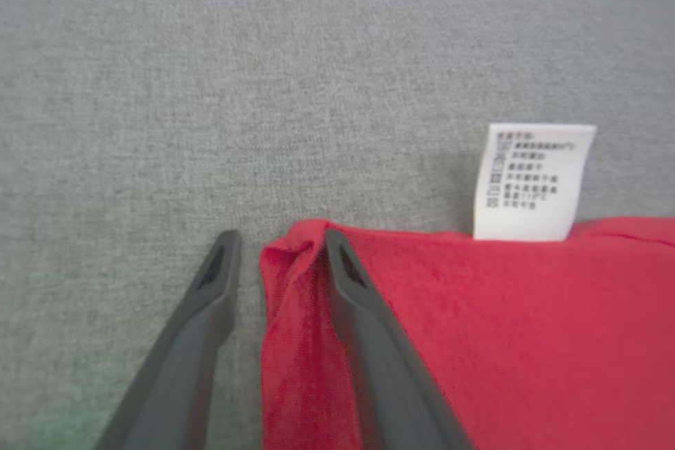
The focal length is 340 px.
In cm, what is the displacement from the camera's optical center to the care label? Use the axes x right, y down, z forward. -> 7.0, -1.9, 9.4
